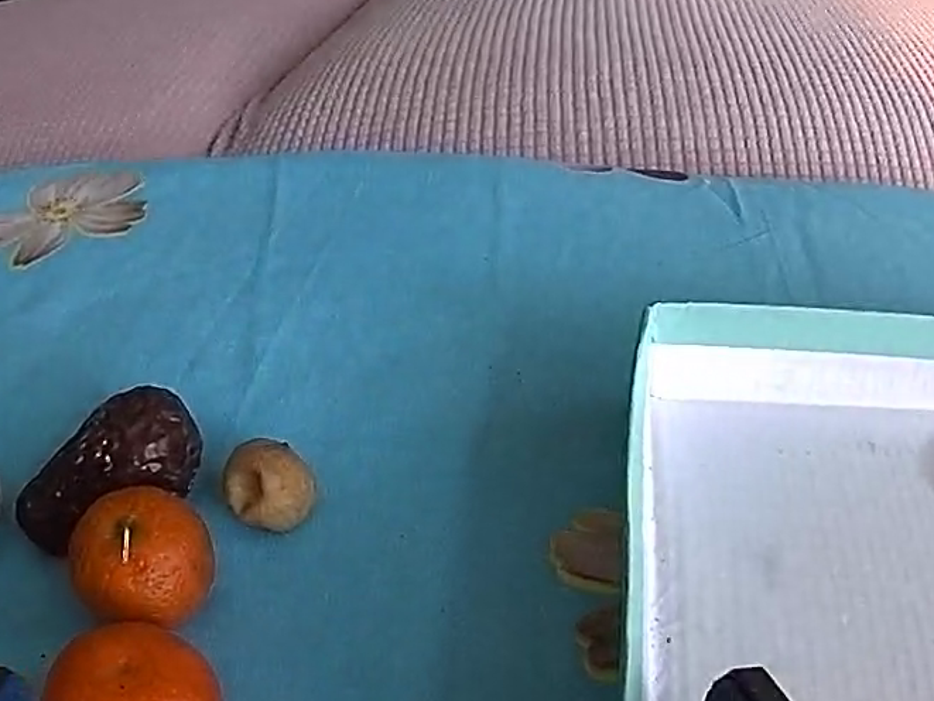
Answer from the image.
A grasp on the small tan fruit at (x=269, y=488) requires a jaw opening of about 0.024 m.
The distance of the small tan fruit at (x=269, y=488) from the dark wrinkled fruit at (x=143, y=437) is about 0.036 m.
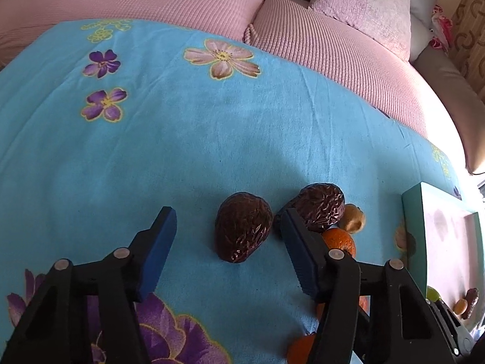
A grasp on the dark wrinkled fruit at (x=243, y=221) requires a jaw opening of about 0.033 m.
The distance of the pink cover at (x=206, y=2) from the small brown fruit at (x=353, y=221) is about 0.436 m.
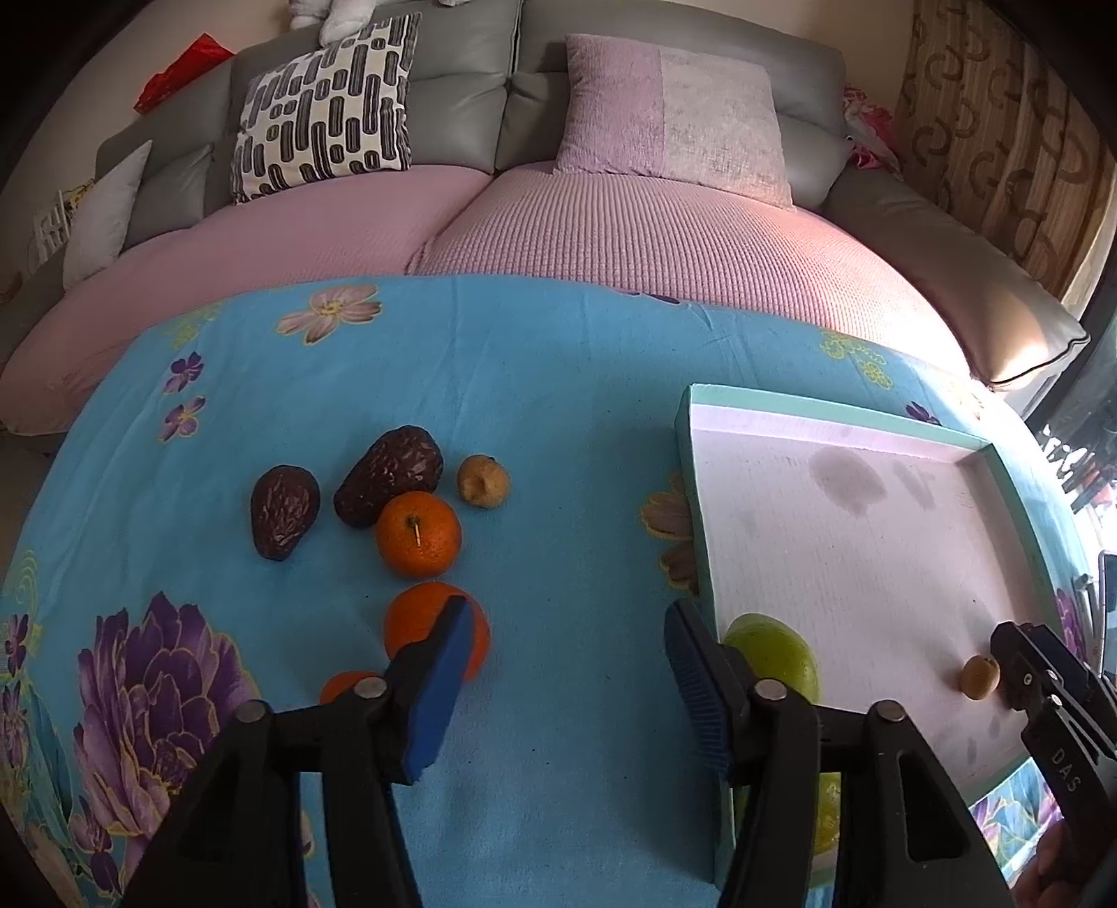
A grasp on the small brown fruit at (x=482, y=480) requires a jaw opening of about 0.024 m.
The distance of the blue cloth at (x=567, y=789) from the small brown fruit at (x=482, y=480) is about 0.131 m.
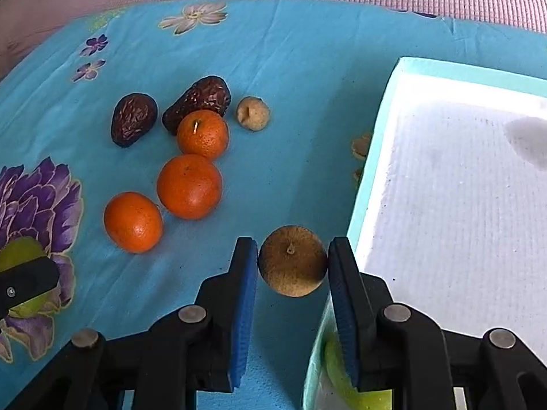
The distance of the dark wrinkled fruit at (x=209, y=93) from the green fruit at (x=375, y=406) is about 0.217 m.
